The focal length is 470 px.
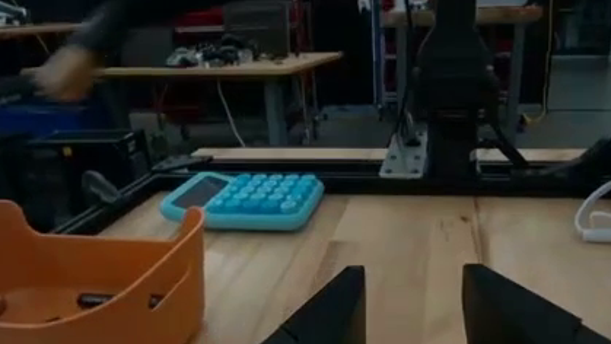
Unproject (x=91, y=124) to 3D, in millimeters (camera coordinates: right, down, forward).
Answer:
(-1221, -266, 2906)

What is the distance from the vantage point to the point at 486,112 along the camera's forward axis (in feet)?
1.60

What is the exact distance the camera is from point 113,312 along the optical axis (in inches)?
9.46

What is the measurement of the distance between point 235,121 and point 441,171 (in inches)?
103.46

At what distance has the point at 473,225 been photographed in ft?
1.47

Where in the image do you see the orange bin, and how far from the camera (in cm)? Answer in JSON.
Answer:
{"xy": [56, 302], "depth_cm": 38.5}

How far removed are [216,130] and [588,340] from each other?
3.39 m

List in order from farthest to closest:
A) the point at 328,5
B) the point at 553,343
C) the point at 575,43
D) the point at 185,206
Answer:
the point at 575,43 > the point at 328,5 > the point at 185,206 > the point at 553,343

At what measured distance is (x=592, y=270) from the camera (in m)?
0.35

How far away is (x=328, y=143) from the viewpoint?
3383 millimetres

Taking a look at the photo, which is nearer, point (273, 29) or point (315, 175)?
point (315, 175)

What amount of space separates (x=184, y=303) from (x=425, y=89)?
0.32 m

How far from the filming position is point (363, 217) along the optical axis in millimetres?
487

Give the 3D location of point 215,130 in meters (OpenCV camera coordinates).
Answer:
(-0.612, -0.282, 3.395)

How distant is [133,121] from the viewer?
11.096ft

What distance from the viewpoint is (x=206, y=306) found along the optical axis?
1.192 ft

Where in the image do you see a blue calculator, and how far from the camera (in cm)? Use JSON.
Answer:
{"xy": [245, 200], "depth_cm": 49.4}

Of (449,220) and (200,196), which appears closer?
(449,220)

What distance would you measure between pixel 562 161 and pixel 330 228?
1.027 feet
